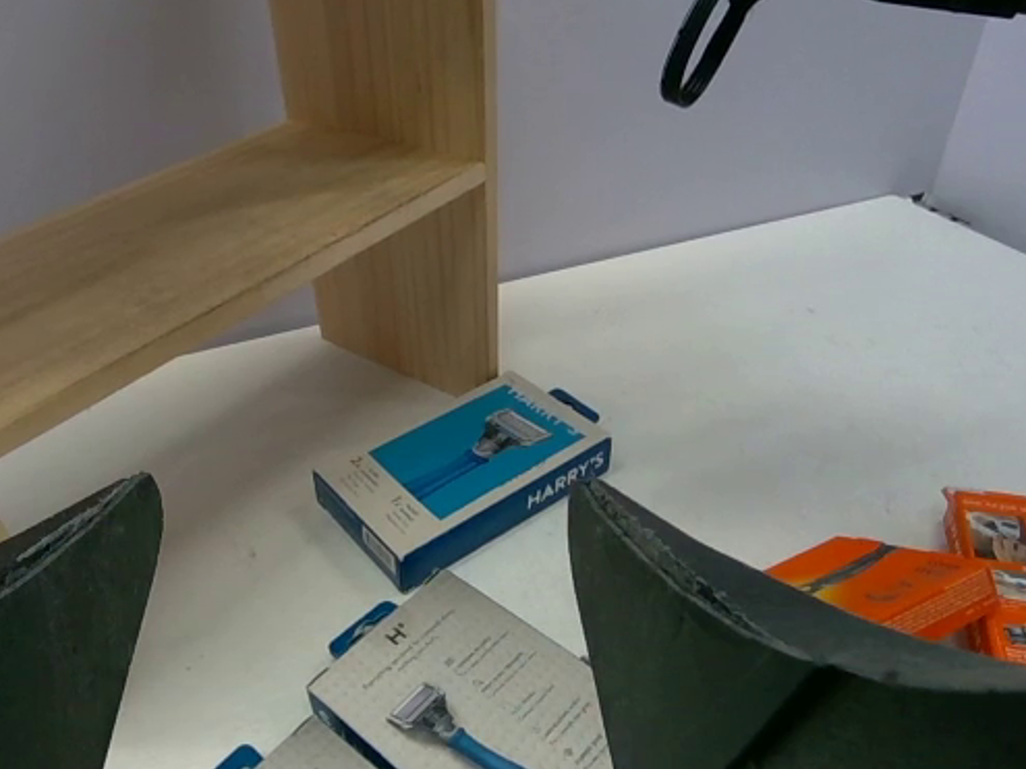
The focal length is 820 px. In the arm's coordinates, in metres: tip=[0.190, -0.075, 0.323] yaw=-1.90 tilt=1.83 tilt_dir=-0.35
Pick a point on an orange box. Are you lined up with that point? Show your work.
Orange box: at (921, 593)
Spot straight below the gripper: below the image
Gap right in the image ≈ 0.255 m
Gap up in the image ≈ 0.170 m
Image right, in the arm's axes = (cos(yaw), sin(yaw)) = (cos(-1.90), sin(-1.90)) = (-0.323, -0.946)
Image up, in the arm's axes = (-sin(yaw), cos(yaw)) = (0.946, -0.323)
Move = gap right × image right + gap up × image up = 0.255 × (-0.323, -0.946) + 0.170 × (0.946, -0.323) = (0.078, -0.296) m
New position = tip + move = (0.190, -0.075) + (0.078, -0.296) = (0.268, -0.371) m
Distance to move = √(0.078² + (-0.296)²) = 0.306 m
Lined up (within 0.02 m)? 0.306 ≥ 0.02, so no
